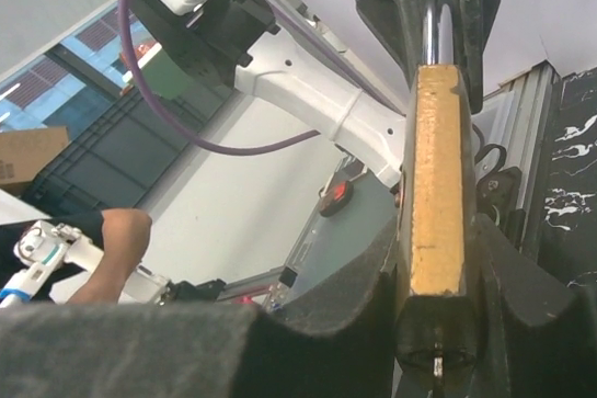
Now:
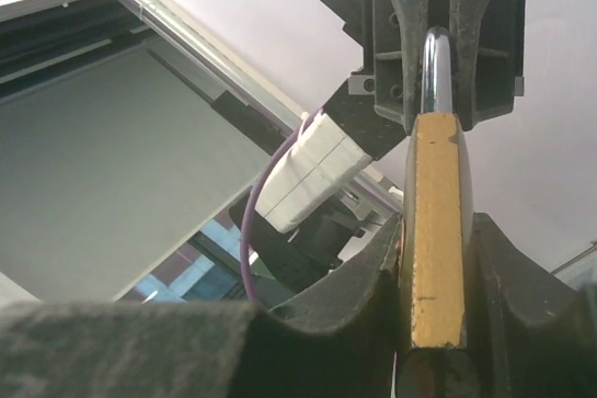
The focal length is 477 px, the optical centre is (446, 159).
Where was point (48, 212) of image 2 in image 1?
out of view
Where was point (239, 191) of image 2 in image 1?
[109, 2]
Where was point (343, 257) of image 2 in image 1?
[253, 56]
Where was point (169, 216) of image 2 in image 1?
[16, 21]
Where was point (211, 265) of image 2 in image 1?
[81, 87]
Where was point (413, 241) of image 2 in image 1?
moved
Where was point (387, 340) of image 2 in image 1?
on the gripper
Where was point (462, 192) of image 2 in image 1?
moved
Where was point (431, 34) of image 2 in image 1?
moved
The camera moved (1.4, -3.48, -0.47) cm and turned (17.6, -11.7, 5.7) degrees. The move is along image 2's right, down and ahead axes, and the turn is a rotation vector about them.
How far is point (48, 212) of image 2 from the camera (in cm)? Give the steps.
Match in image 1: out of view, so can't triangulate
Depth by eye ≈ 224.9 cm
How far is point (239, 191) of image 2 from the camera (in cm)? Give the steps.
Match in image 1: (109, 2)
Lens distortion: small
Corrected for the turn = (109, 2) rotated by (-17.6, 11.7, -5.7) degrees = (243, 187)
Disparity in x = 243 - 239 = 4 px, too small to triangulate
Depth by eye ≈ 281.5 cm
